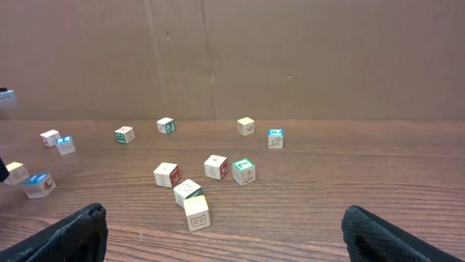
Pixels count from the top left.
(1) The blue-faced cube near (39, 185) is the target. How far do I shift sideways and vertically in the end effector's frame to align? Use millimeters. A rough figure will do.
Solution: The sideways and vertical offset from the gripper's axis to the blue-faced cube near (39, 185) is 323 millimeters left and 176 millimeters down.
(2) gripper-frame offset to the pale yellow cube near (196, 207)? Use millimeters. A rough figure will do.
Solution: You'd move 46 millimeters left, 152 millimeters down and 171 millimeters forward.
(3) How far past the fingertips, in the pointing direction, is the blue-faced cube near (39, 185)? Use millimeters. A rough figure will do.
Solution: 244 millimeters along the approach axis.
